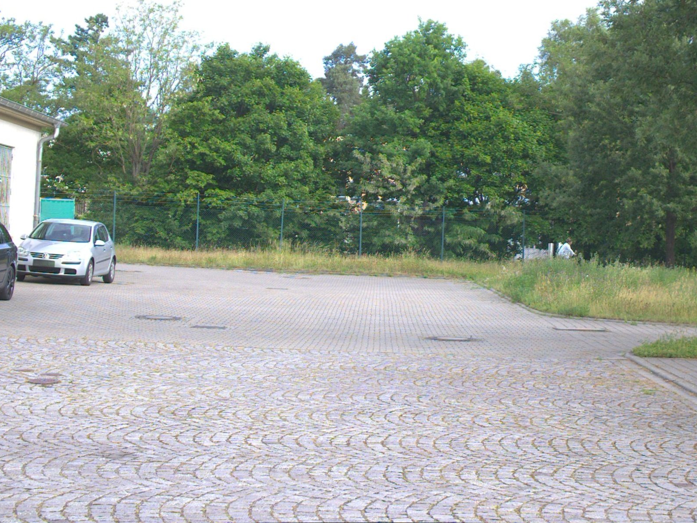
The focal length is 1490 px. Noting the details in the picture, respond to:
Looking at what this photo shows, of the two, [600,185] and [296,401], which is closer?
[296,401]

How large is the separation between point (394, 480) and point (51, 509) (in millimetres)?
2153

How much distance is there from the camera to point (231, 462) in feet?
30.7

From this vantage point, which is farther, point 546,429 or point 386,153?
point 386,153

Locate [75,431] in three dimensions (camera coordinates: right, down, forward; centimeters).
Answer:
(-193, 119, 1055)

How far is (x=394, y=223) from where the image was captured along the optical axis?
224 feet

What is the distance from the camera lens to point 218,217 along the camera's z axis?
221 feet

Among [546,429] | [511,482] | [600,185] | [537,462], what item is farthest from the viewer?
[600,185]

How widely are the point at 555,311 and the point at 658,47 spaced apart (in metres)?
8.47

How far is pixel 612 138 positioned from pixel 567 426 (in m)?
43.0

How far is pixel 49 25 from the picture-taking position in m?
70.5

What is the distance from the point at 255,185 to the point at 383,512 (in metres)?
60.8

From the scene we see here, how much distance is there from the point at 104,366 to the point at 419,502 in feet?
23.8

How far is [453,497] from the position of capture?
8.52 m

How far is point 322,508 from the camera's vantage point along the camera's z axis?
7962 millimetres

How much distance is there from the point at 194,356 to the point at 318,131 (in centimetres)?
5133

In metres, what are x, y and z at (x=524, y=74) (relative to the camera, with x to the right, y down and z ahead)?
(8.41, -8.85, 71.28)

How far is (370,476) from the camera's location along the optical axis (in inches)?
361

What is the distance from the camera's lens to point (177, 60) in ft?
227

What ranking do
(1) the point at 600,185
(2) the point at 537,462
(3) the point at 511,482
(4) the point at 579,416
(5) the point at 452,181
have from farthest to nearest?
(5) the point at 452,181, (1) the point at 600,185, (4) the point at 579,416, (2) the point at 537,462, (3) the point at 511,482

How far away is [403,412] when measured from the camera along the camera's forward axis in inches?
479

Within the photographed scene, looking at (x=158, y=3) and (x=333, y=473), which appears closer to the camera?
(x=333, y=473)

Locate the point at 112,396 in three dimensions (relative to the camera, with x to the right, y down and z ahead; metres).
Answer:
(-1.99, 1.13, 12.59)
